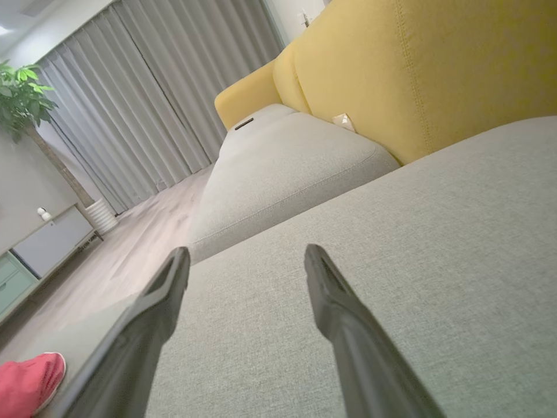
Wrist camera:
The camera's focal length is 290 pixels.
1. How far would I have to move to get from the plant seen at (11, 98) to pixel (485, 39) in a straight line?
A) 7.54 metres
B) 3.65 metres
B
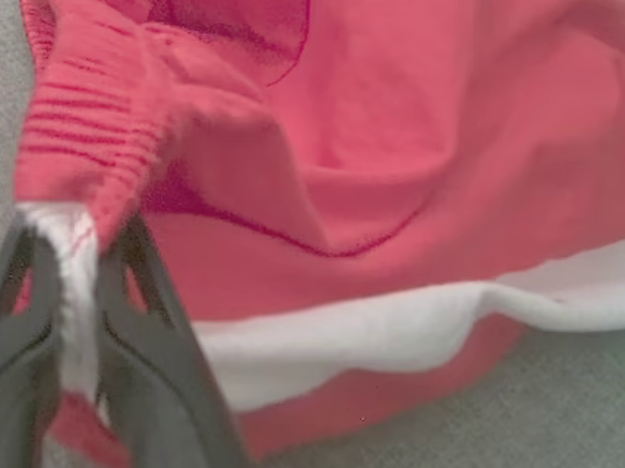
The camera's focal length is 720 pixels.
2. How far would I have to move to get from pixel (526, 395) to pixel (426, 51) in a straight line?
A) 0.09 metres
B) 0.17 metres
A
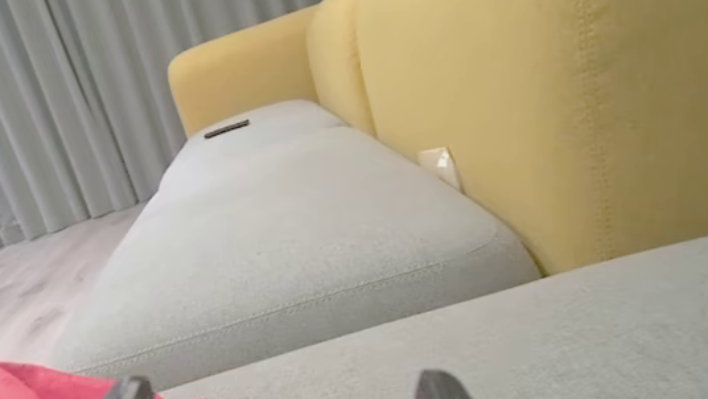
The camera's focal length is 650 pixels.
3. How far would I have to move to get from pixel (209, 85) to pixel (68, 291) in a straight line?
A) 1.10 metres
B) 0.24 metres
C) 2.36 metres
D) 0.52 metres
A
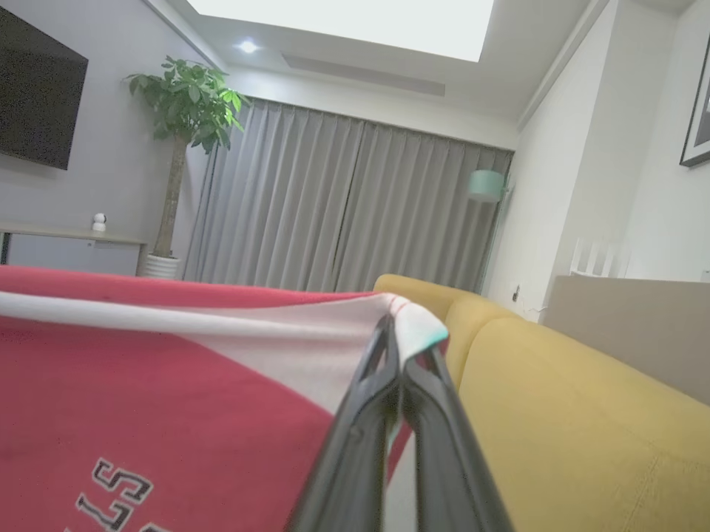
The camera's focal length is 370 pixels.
4. How far would I have to move to get from the tall potted plant seen at (188, 111) to the long yellow sofa seen at (627, 443) in a straight line?
A) 9.87 metres
B) 16.63 metres
C) 3.48 metres
D) 5.86 metres
C
